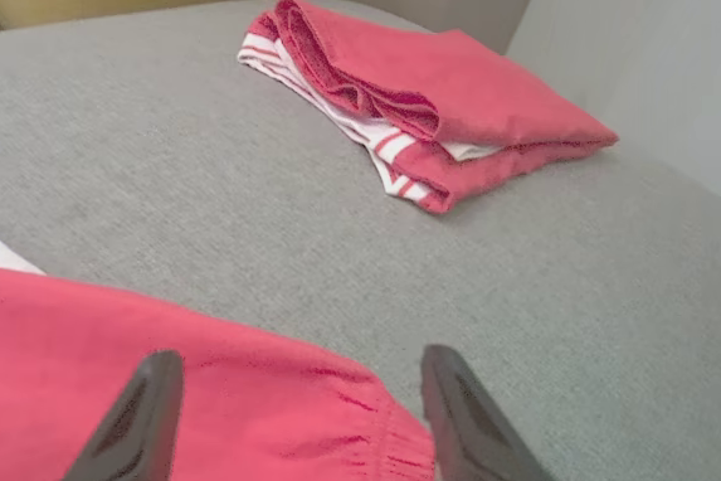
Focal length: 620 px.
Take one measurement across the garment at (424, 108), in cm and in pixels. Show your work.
Actual span ≈ 17.2 cm
Edges: (277, 4), (517, 174)
Apparent span = √((517 − 277)² + (174 − 4)²) = 294 px
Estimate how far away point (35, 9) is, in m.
0.54
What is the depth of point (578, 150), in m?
0.41
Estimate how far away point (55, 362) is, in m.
0.15
